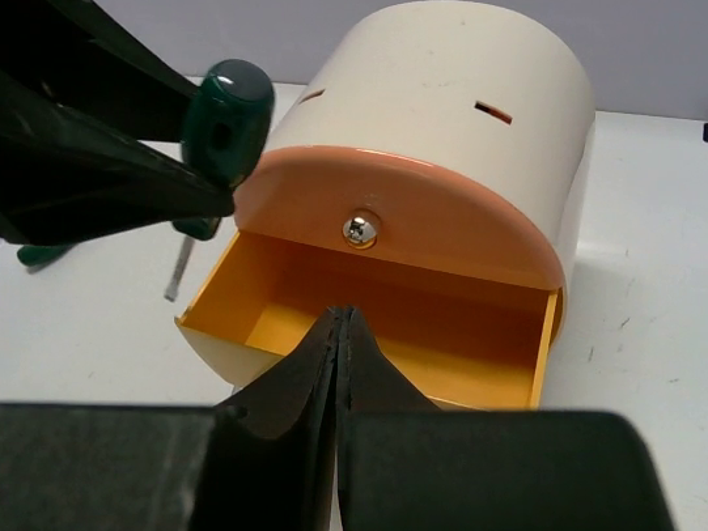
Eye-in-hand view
| the pale drum-shaped box at x=449, y=77 depth estimate | 29 cm |
| depth order the small metal knob at x=361, y=230 vs the spot at pixel x=610, y=71 - farther | The spot at pixel x=610, y=71 |
| depth reading for the spot at pixel x=190, y=59 | 83 cm |
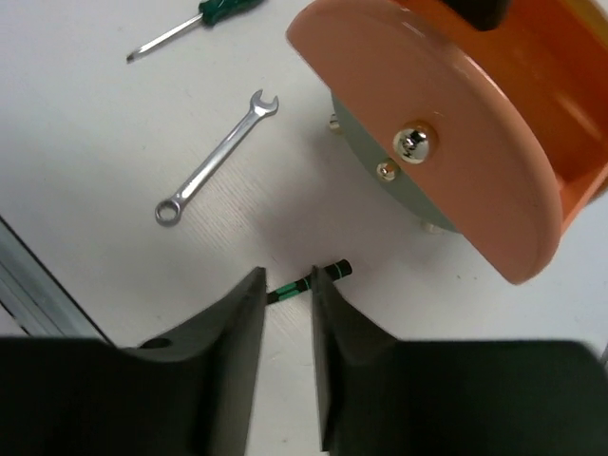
| the spot at pixel x=40, y=234 depth estimate | 33 cm |
| depth order the metal knob at x=410, y=142 vs the spot at pixel x=171, y=149 - farther | The spot at pixel x=171, y=149 |
| depth reading for the spot at pixel x=274, y=142 | 41 cm |
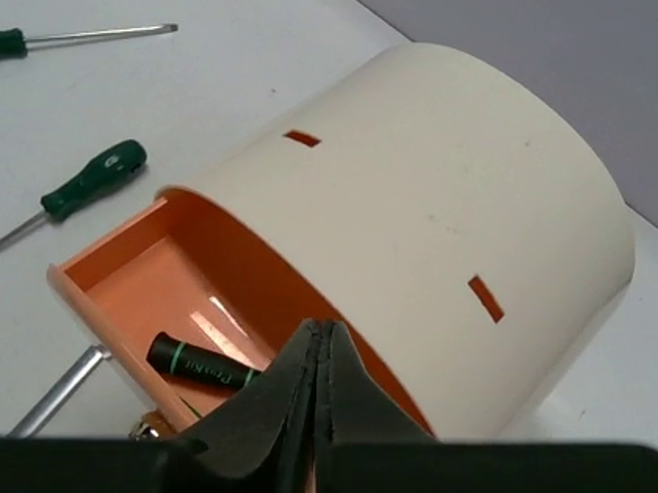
| the black-handled screwdriver at x=202, y=365 depth estimate | 29 cm |
| depth order the spot at pixel x=514, y=143 vs the spot at pixel x=28, y=229 - farther | The spot at pixel x=28, y=229 |
| depth reading for the spot at pixel x=187, y=7 | 68 cm |
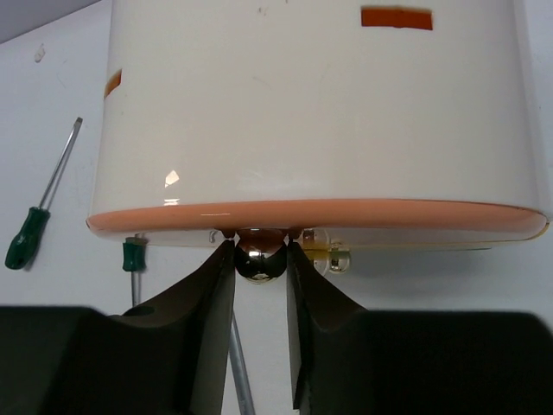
| the shiny round knob at x=260, y=263 depth estimate | 14 cm |
| depth order the spot at pixel x=188, y=317 vs the spot at pixel x=412, y=208 - farther | The spot at pixel x=412, y=208 |
| depth reading for the spot at pixel x=472, y=70 | 10 cm |
